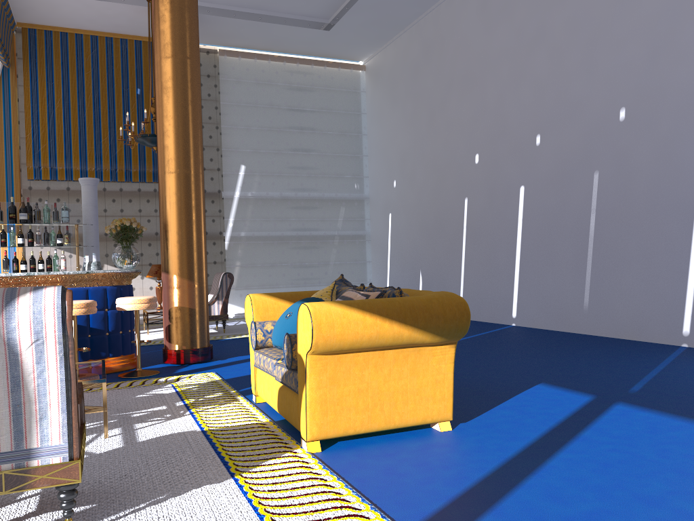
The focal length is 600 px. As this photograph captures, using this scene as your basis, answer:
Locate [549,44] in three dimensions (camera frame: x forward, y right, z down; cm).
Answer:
(851, 268, -315)

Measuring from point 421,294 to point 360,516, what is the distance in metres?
1.65

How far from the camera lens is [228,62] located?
13.0 meters

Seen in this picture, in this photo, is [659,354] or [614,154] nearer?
[659,354]

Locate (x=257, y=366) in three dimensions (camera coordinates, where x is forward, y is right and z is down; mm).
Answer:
(4408, -753, 731)

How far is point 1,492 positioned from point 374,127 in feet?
41.0

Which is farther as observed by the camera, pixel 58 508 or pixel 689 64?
pixel 689 64

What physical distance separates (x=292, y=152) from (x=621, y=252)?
8074mm

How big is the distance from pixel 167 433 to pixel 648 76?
21.3ft

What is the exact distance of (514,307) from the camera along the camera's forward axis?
941cm

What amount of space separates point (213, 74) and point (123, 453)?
11070 mm

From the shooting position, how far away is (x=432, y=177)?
457 inches

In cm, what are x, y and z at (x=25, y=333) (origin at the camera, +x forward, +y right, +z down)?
(213, -119, 24)

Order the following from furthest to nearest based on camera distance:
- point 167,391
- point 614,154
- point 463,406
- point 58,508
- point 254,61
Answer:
point 254,61 > point 614,154 > point 167,391 > point 463,406 > point 58,508

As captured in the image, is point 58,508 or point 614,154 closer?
point 58,508

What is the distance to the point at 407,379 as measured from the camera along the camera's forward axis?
3528 millimetres

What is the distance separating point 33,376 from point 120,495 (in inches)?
34.0

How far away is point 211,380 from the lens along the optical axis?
18.2 feet

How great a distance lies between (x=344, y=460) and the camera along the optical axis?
10.4 feet

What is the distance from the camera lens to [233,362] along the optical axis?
6656mm

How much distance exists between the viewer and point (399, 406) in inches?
138

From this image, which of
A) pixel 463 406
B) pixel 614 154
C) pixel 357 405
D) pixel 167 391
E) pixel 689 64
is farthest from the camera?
pixel 614 154

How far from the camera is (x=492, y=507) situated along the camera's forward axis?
8.21ft
